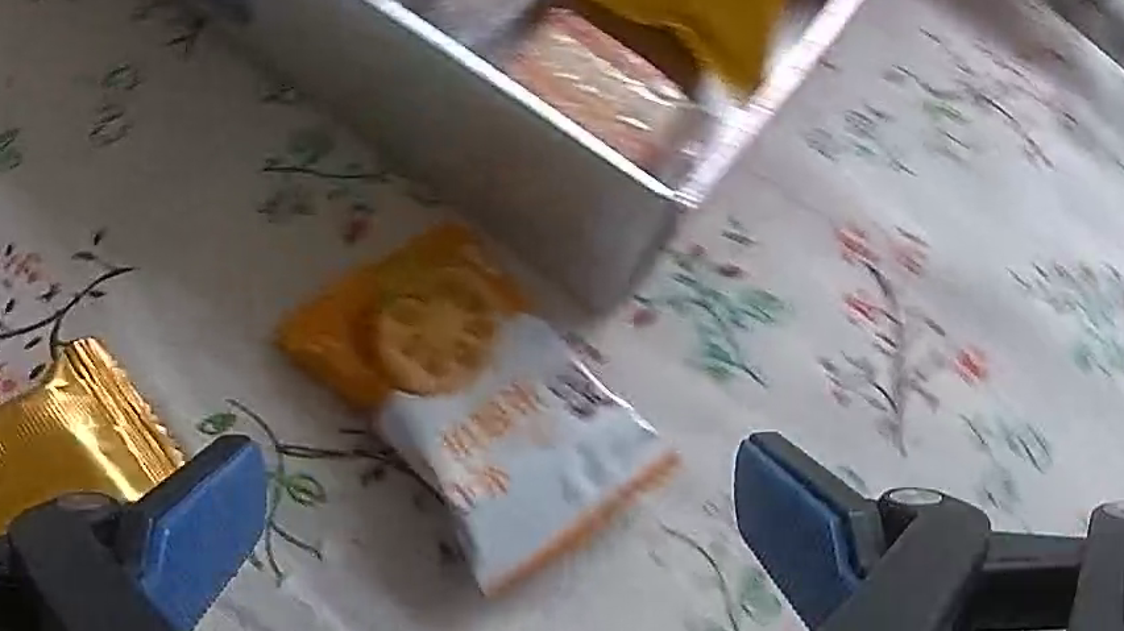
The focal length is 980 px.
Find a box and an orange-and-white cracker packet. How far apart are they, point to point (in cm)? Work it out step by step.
Box: at (444, 116), depth ~ 20.1 cm
Orange-and-white cracker packet: at (430, 341), depth ~ 19.0 cm
Difference in the image plane ~ 4.5 cm
Depth difference = 20.1 - 19.0 = 1.1 cm
Total distance = sqrt(difference in the image plane**2 + depth difference**2) = sqrt(4.5**2 + 1.1**2) = 4.6 cm
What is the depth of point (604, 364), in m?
0.209
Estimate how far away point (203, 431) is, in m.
0.183
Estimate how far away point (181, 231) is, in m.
0.208
